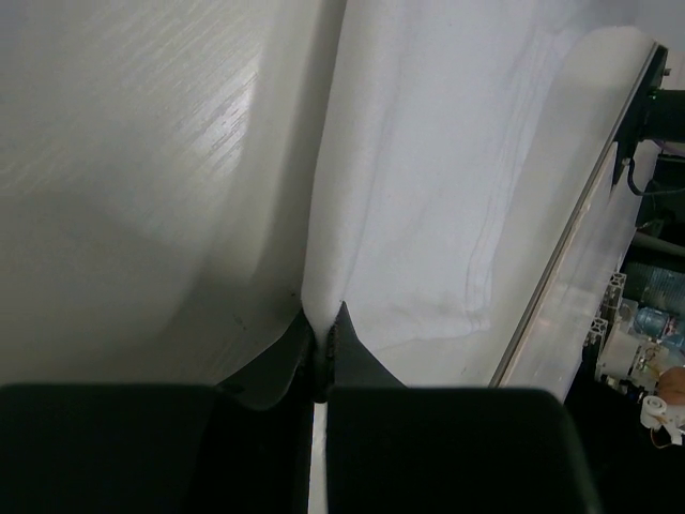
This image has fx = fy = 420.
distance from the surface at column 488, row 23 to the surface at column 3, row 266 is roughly 20.6 cm
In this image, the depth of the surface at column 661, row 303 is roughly 335.1 cm.
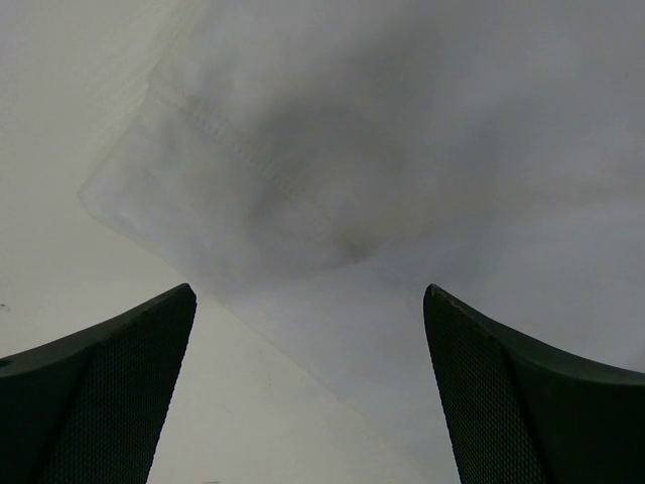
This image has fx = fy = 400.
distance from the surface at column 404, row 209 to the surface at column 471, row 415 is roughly 10.3 cm
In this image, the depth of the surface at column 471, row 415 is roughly 9.9 cm.
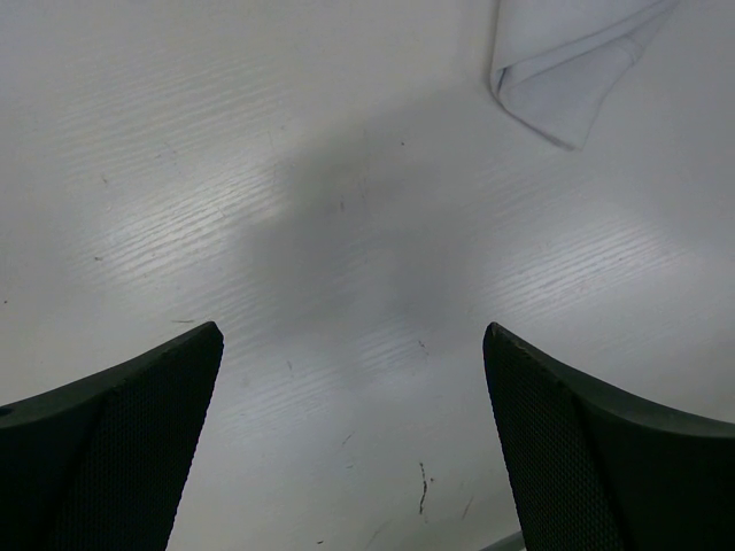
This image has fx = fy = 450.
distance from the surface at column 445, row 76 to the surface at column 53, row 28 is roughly 20.6 cm
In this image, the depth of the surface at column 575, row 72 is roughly 27.0 cm.
